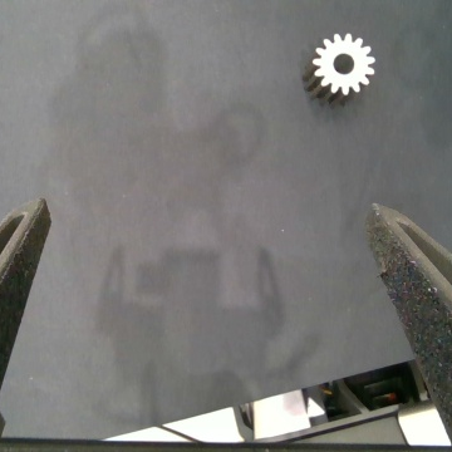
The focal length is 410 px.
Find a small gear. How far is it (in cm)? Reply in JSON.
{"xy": [339, 70], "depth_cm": 29.5}
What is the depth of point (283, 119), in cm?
30.4
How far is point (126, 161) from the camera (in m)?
0.303
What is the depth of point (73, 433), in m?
0.295
